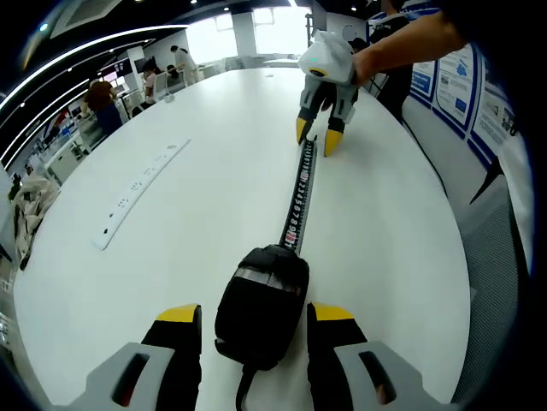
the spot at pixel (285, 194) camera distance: 24 centimeters
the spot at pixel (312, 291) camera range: 16 centimeters
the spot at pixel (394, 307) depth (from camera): 14 centimeters
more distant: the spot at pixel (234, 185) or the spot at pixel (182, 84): the spot at pixel (182, 84)
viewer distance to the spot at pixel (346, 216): 21 centimeters
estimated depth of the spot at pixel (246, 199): 24 centimeters
